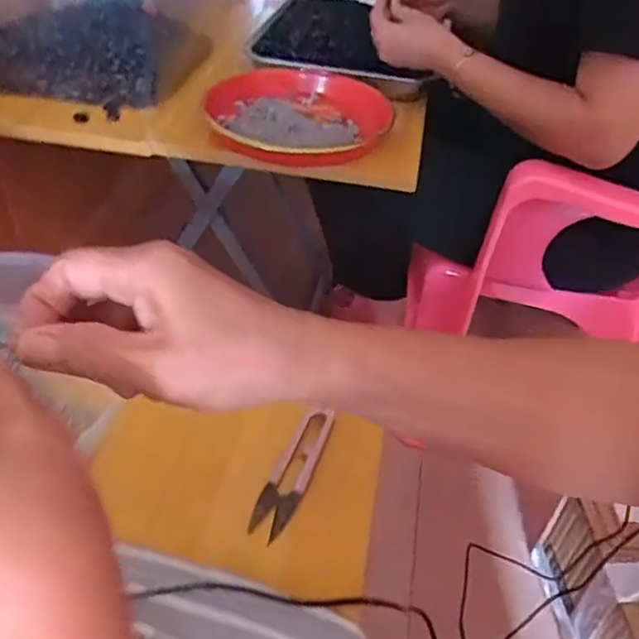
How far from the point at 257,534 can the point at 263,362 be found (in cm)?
15.0

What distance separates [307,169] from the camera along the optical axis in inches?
27.39

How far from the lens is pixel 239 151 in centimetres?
68.9

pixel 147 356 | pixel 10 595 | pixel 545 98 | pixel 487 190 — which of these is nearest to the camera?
pixel 10 595

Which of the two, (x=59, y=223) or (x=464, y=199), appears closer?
(x=464, y=199)

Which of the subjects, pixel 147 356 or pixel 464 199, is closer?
pixel 147 356

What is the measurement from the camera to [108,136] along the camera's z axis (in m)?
0.727

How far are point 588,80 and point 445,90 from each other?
0.584 feet

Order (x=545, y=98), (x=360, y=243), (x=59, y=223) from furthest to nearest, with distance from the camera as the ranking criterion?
(x=59, y=223), (x=360, y=243), (x=545, y=98)

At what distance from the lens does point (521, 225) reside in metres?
0.757

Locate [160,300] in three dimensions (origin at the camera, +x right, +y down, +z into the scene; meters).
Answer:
(-0.065, -0.008, 0.258)

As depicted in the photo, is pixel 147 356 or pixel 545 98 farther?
pixel 545 98

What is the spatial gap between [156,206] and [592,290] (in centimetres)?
66.4

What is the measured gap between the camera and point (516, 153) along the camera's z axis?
73.5 cm

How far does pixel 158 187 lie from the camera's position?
988mm

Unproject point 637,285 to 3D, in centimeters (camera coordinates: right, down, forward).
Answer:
(46.8, -5.0, 93.2)

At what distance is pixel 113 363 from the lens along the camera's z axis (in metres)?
0.254

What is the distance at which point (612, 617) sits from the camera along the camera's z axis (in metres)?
0.694

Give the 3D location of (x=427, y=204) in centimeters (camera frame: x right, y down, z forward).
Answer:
(13.8, -14.8, 81.1)

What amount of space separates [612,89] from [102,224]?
774 millimetres

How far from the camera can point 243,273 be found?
107.5 centimetres

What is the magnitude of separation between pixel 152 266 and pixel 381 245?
26.34 inches

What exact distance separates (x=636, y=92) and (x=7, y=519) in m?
0.691
